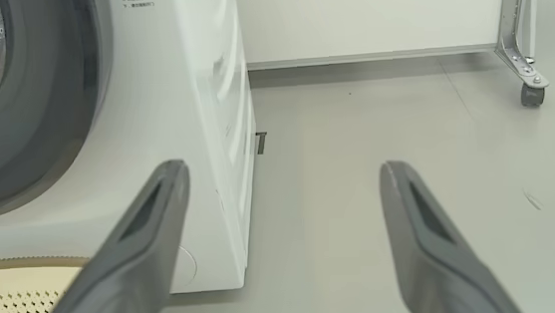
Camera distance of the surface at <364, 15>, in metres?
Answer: 1.082 metres.
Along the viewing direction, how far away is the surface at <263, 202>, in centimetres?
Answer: 86.9 centimetres.
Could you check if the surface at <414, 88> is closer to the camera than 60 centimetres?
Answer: No.
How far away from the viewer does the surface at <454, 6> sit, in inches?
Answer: 42.1 inches.
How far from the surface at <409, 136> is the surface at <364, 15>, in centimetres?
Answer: 28.8 centimetres.
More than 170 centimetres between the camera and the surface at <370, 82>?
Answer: No.
